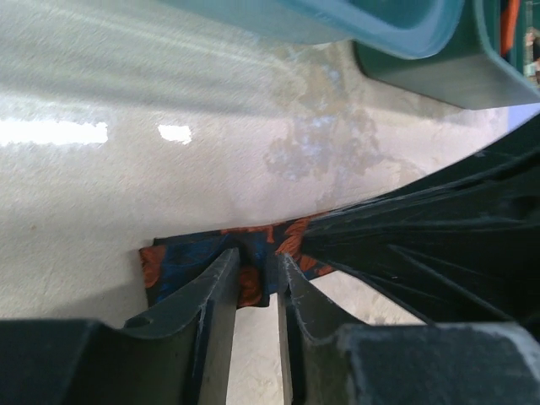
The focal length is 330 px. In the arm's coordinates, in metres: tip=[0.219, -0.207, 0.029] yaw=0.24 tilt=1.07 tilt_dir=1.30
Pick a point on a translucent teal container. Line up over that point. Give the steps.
Translucent teal container: pixel (403, 29)
Spot straight below the gripper: (247, 258)
Gap right in the image ≈ 0.035 m
Gap up in the image ≈ 0.098 m
Image right, in the arm's axes = (cos(yaw), sin(yaw)) = (cos(0.24), sin(0.24)) = (0.971, 0.238)
Image up, in the arm's axes = (-sin(yaw), cos(yaw)) = (-0.238, 0.971)
Move = gap right × image right + gap up × image up = 0.035 × (0.971, 0.238) + 0.098 × (-0.238, 0.971) = (0.011, 0.103) m
Target = tip + move = (0.219, -0.207) + (0.011, 0.103) = (0.230, -0.104) m
Distance to move = √(0.011² + 0.103²) = 0.104 m
Lined up to begin with (within 0.02 m)? 0.104 ≥ 0.02, so no
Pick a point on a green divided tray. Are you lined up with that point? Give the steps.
Green divided tray: pixel (467, 76)
Spot straight below the gripper: (247, 258)
Gap right in the image ≈ 0.177 m
Gap up in the image ≈ 0.126 m
Image right, in the arm's axes = (cos(yaw), sin(yaw)) = (cos(0.24), sin(0.24)) = (0.971, 0.238)
Image up, in the arm's axes = (-sin(yaw), cos(yaw)) = (-0.238, 0.971)
Move = gap right × image right + gap up × image up = 0.177 × (0.971, 0.238) + 0.126 × (-0.238, 0.971) = (0.142, 0.164) m
Target = tip + move = (0.219, -0.207) + (0.142, 0.164) = (0.361, -0.043) m
Distance to move = √(0.142² + 0.164²) = 0.217 m
Lined up (within 0.02 m)? 0.217 ≥ 0.02, so no
